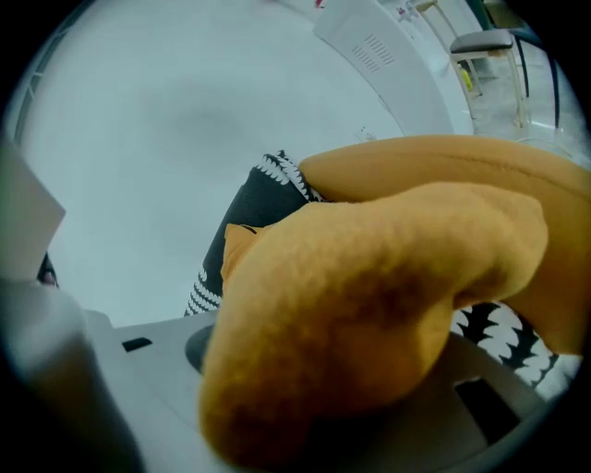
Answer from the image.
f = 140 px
Operator: For this image, determine the depth of the spot at (214, 275).
Robot: 17.8 inches.
Operator: Camera distance of the spot at (220, 234)?
Robot: Depth: 17.5 inches.
Operator: So which is further, the spot at (186, 175) or the spot at (206, 291)?
Robot: My answer is the spot at (206, 291).
Operator: Need depth of the spot at (200, 285) from the camera.
Robot: 18.4 inches.
Operator: Find the depth of the spot at (178, 227).
Robot: It's 16.6 inches away.
Operator: The spot at (244, 163) is how far from the camera?
Robot: The camera is 16.2 inches from the spot at (244, 163).
